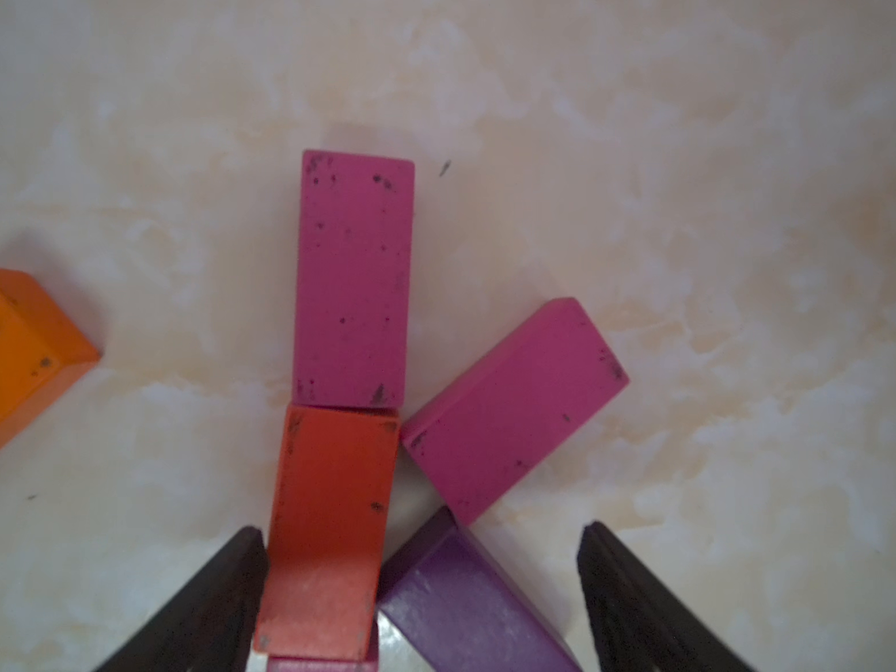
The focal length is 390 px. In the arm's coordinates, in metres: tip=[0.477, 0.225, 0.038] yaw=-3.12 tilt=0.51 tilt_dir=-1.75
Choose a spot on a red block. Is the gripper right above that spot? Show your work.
Red block: pixel (329, 519)
Spot straight below the gripper: (410, 508)
Offset right in the image: about -0.023 m
Offset up in the image: about 0.003 m
Image right, in the arm's axes = (cos(yaw), sin(yaw)) = (cos(-3.12), sin(-3.12)) = (-1.000, -0.022)
Image up, in the arm's axes = (-sin(yaw), cos(yaw)) = (0.022, -1.000)
Move = offset right * image right + offset up * image up = -0.023 * (-1.000, -0.022) + 0.003 * (0.022, -1.000) = (0.023, -0.002) m
Target = tip + move = (0.477, 0.225) + (0.023, -0.002) = (0.500, 0.223) m
Distance to move = sqrt(0.023^2 + (-0.002)^2) = 0.023 m
Lined up (within 0.02 m)? 0.023 >= 0.02, so no
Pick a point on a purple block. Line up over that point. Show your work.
Purple block: pixel (467, 609)
Spot straight below the gripper: (410, 508)
Offset right in the image: about 0.015 m
Offset up in the image: about -0.021 m
Image right, in the arm's axes = (cos(yaw), sin(yaw)) = (cos(-3.12), sin(-3.12)) = (-1.000, -0.022)
Image up, in the arm's axes = (-sin(yaw), cos(yaw)) = (0.022, -1.000)
Move = offset right * image right + offset up * image up = 0.015 * (-1.000, -0.022) + (-0.021) * (0.022, -1.000) = (-0.015, 0.021) m
Target = tip + move = (0.477, 0.225) + (-0.015, 0.021) = (0.462, 0.246) m
Distance to move = sqrt((-0.015)^2 + 0.021^2) = 0.026 m
Already lined up (within 0.02 m)? 0.026 >= 0.02, so no
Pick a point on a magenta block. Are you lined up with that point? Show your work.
Magenta block: pixel (354, 279)
Spot straight below the gripper: (410, 508)
Offset right in the image: about -0.017 m
Offset up in the image: about 0.062 m
Image right, in the arm's axes = (cos(yaw), sin(yaw)) = (cos(-3.12), sin(-3.12)) = (-1.000, -0.022)
Image up, in the arm's axes = (-sin(yaw), cos(yaw)) = (0.022, -1.000)
Move = offset right * image right + offset up * image up = -0.017 * (-1.000, -0.022) + 0.062 * (0.022, -1.000) = (0.018, -0.062) m
Target = tip + move = (0.477, 0.225) + (0.018, -0.062) = (0.495, 0.163) m
Distance to move = sqrt(0.018^2 + (-0.062)^2) = 0.065 m
Lined up (within 0.02 m)? 0.065 >= 0.02, so no
